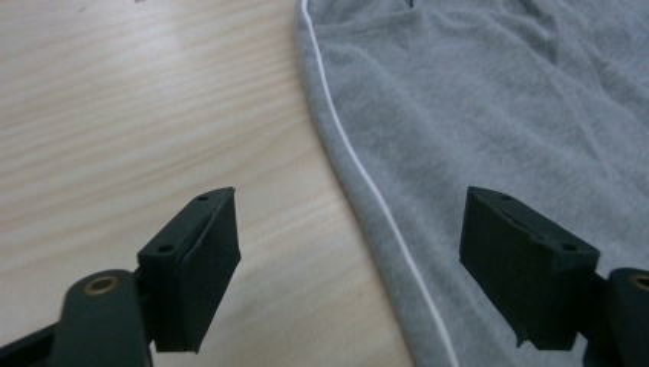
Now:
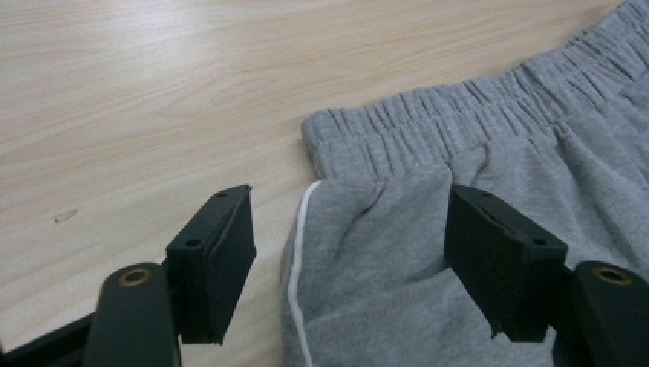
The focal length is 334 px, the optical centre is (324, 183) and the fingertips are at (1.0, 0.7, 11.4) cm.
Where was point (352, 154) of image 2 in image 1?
out of view
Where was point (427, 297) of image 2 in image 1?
[410, 24]
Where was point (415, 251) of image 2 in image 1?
[385, 6]
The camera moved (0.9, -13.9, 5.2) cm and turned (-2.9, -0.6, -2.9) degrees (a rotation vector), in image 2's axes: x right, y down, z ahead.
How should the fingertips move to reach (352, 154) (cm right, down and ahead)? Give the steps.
Match in image 1: out of view, so can't triangulate
Depth ≈ 16.7 cm
Right of the camera = (x − centre x) × depth / focal length = (352 − 324) × 16.7 / 334 = 1.4 cm
Down from the camera = (y − centre y) × depth / focal length = (154 − 183) × 16.7 / 334 = -1.4 cm
Offset = (right, down, depth) − fingertips = (1.4, -1.4, 16.7) − (1.0, 0.7, 11.4) = (0.4, -2.1, 5.3) cm
If I closed now, would that point be between the fingertips? no
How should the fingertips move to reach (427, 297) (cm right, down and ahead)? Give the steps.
Match in image 1: (410, 24)
Lens distortion: small
Corrected for the turn = (410, 24) rotated by (2.9, 0.6, 2.9) degrees = (425, 7)
Shift in y = 7 − 297 = -290 px
Pixels from centre = 7 − 183 = -176 px
Depth = (focal length × move down − pixels from centre × move ahead) / shift = (334 × (-13.9) − (-176) × 5.2) / (-290) = (-4642.6 − (-915.2)) / (-290) = -3727.4 / (-290) = 12.9 cm
Right of the camera = (x − centre x) × depth / focal length = (427 − 324) × 12.9 / 334 = 4.0 cm
Down from the camera = (y − centre y) × depth / focal length = (297 − 183) × 12.9 / 334 = 4.4 cm
Offset = (right, down, depth) − fingertips = (4.0, 4.4, 12.9) − (1.0, 0.7, 11.4) = (3.0, 3.7, 1.5) cm
If I closed now, would that point be between the fingertips? no
